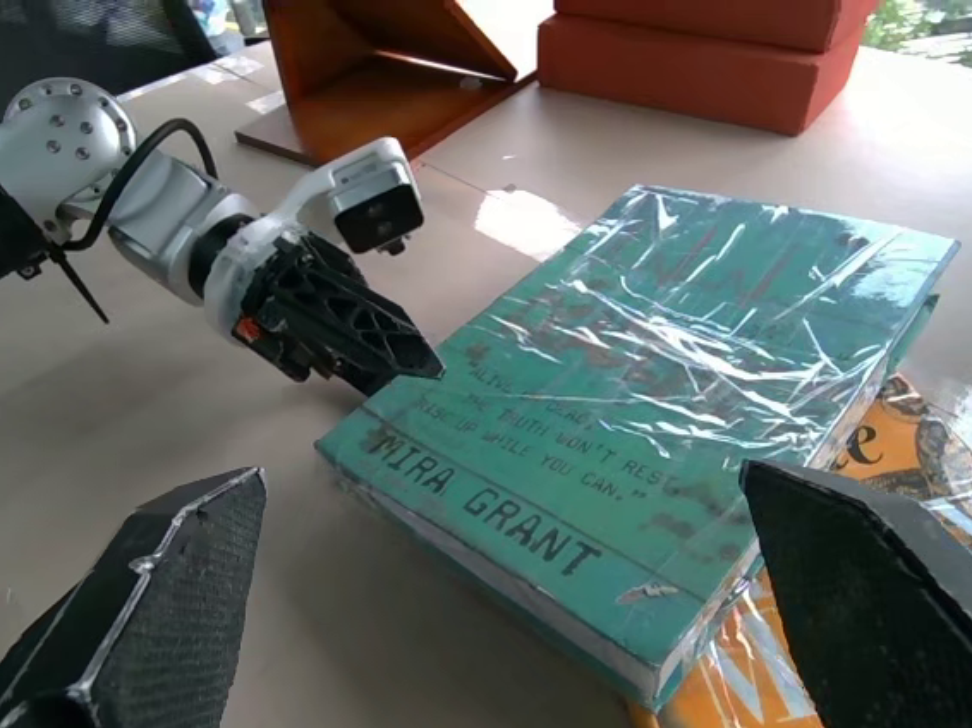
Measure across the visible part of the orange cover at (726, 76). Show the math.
Physical size: about 23.1 cm
Edge pixels: (539, 68), (845, 82)
Size in the image = sqrt((845 - 539)^2 + (82 - 68)^2) = 306 px
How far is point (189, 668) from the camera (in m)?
0.073
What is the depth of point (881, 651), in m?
0.069
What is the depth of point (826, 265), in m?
0.280
